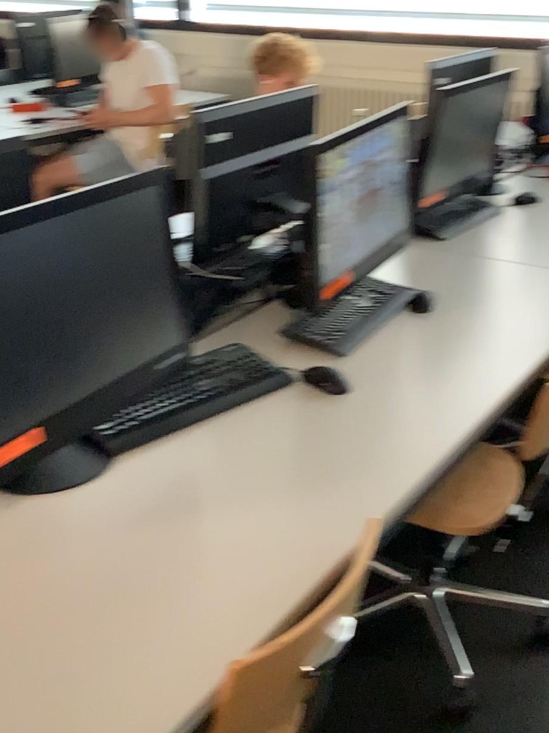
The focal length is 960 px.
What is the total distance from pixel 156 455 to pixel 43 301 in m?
0.36

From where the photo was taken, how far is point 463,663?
2175mm

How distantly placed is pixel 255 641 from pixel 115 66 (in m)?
4.08

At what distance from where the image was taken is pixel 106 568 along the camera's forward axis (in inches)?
54.7

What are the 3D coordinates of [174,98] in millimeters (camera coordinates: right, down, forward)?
(-518, -1388, 4930)

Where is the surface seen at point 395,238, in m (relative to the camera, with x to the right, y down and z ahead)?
(0.31, -0.32, 2.40)

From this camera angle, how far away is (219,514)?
4.99 feet

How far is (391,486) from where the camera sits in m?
1.59

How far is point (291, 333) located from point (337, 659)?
0.81 metres

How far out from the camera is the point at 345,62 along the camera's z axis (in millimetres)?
3246

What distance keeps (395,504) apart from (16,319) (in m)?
0.65

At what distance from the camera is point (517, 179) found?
11.4 ft

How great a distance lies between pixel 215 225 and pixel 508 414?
1.04 metres

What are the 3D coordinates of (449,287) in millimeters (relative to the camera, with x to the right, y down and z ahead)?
(456, -203, 2482)

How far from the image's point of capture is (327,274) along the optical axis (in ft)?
6.94

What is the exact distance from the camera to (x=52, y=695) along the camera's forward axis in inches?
45.9

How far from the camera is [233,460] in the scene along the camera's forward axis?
1.67 metres

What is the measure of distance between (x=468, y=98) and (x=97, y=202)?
1575 millimetres
